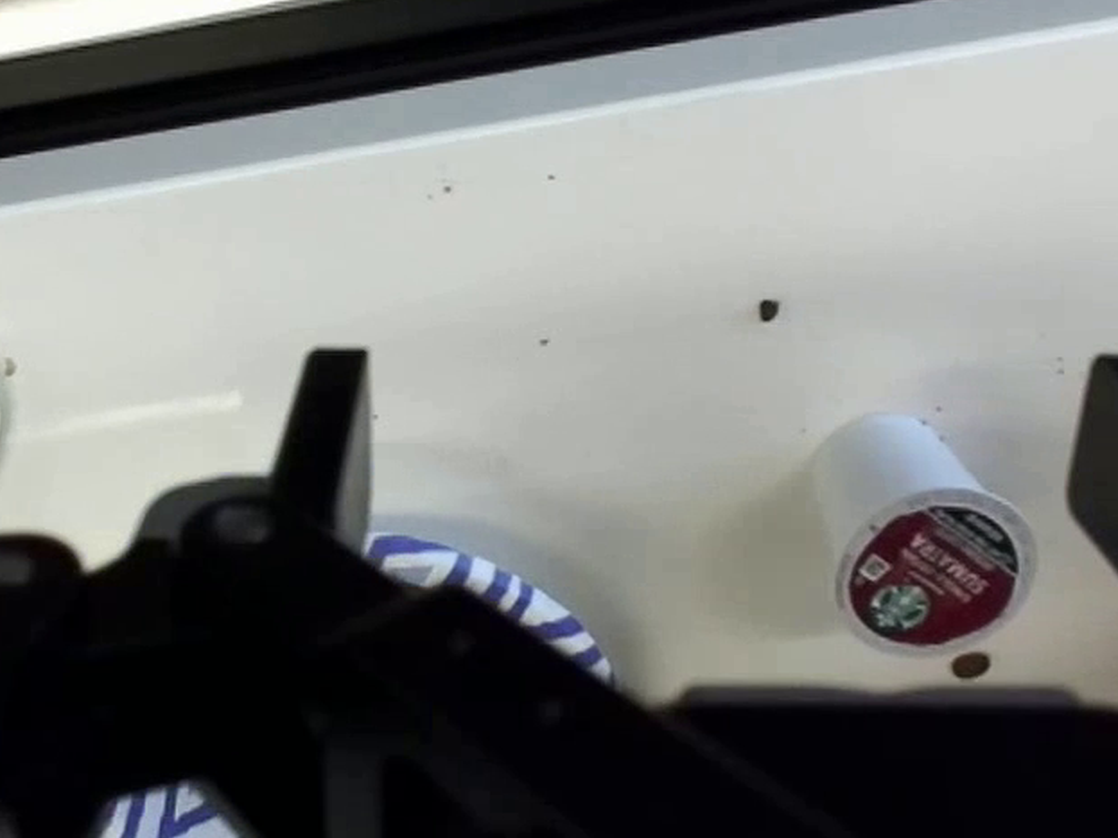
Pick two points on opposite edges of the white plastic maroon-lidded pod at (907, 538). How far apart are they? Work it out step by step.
Physical size ≈ 4.4 cm
Opposite edges: (840, 608), (970, 474)
Size in the image = √((970 - 840)² + (608 - 474)²) = 187 px
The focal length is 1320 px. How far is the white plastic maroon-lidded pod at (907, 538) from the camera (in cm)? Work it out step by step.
Depth = focal length · physical size / size in the image = 1320 · 4.4 / 187 = 31.1 cm
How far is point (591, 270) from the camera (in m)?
0.330
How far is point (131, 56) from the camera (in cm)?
36.6
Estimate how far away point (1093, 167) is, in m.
0.320
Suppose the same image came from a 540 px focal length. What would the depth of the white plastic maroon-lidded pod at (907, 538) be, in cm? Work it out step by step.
Depth = focal length · physical size / size in the image = 540 · 4.4 / 187 = 12.7 cm
